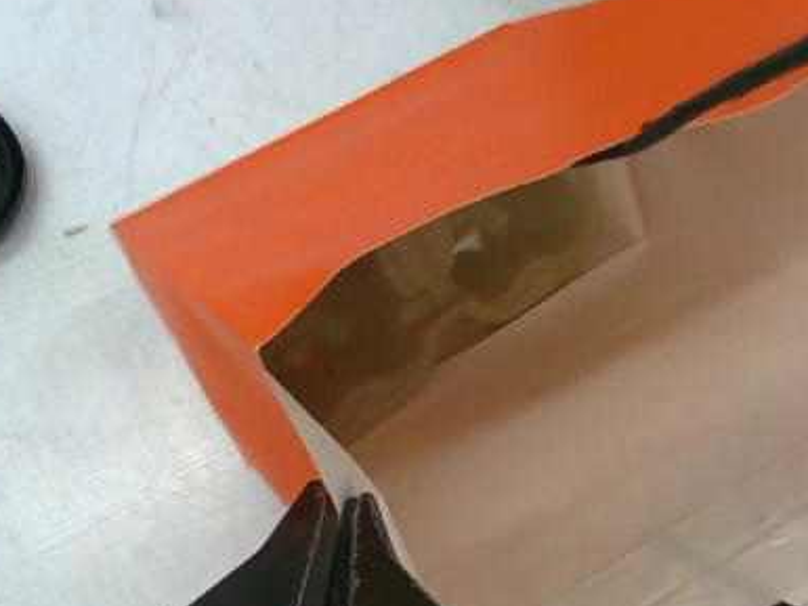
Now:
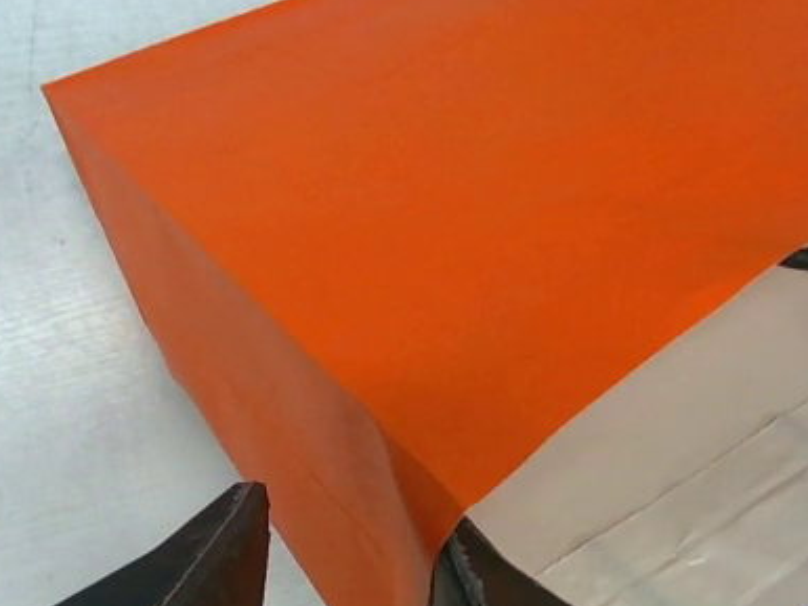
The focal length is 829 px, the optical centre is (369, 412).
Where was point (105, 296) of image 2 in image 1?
[224, 443]
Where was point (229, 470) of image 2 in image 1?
hidden
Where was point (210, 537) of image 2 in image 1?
on the gripper
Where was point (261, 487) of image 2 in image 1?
on the gripper
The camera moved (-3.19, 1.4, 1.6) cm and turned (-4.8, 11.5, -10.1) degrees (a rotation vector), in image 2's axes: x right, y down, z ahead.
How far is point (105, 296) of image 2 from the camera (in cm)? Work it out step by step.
Same point in image 1: (224, 443)
Lens distortion: small
Without the rotation = (224, 443) rotated by (4.8, -11.5, 10.1) degrees = (47, 331)
Parallax in x = 47 − 105 = -58 px
Pixels from centre = 47 − 369 = -322 px
Depth = (focal length × move right − pixels from centre × move ahead) / parallax = (829 × (-3.19) − (-322) × 1.6) / (-58) = (-2644.51 − (-515.2)) / (-58) = -2129.31 / (-58) = 36.7 cm
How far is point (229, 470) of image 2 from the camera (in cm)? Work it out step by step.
Same point in image 1: hidden, so can't triangulate
Estimated depth ≈ 38.2 cm
